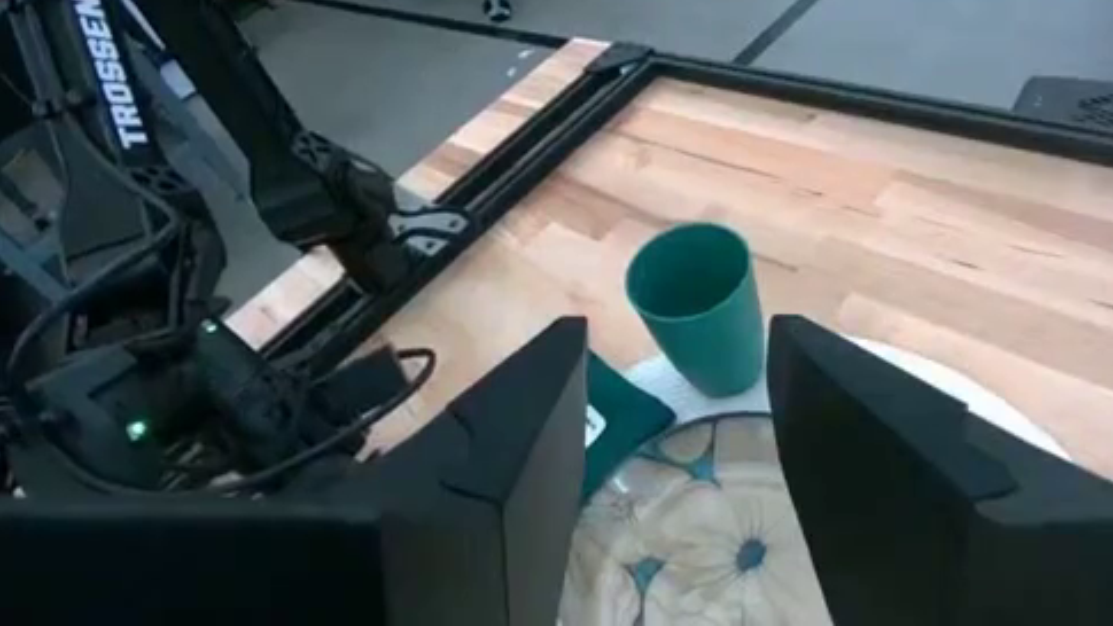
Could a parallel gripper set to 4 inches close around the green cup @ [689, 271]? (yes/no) yes
